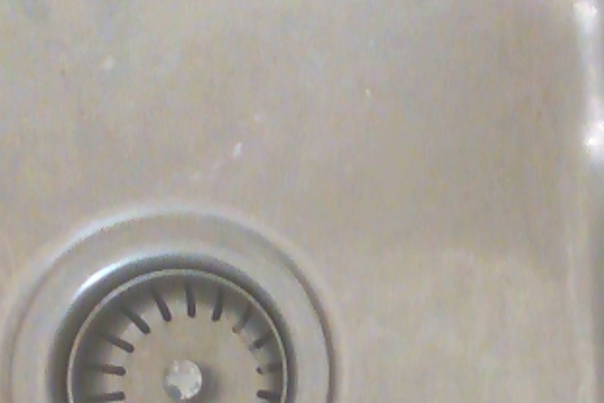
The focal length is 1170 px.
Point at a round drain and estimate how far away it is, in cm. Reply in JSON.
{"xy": [177, 369], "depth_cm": 40.8}
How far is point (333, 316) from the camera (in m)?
0.401
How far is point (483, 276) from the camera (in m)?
0.397
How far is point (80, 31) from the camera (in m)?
0.410
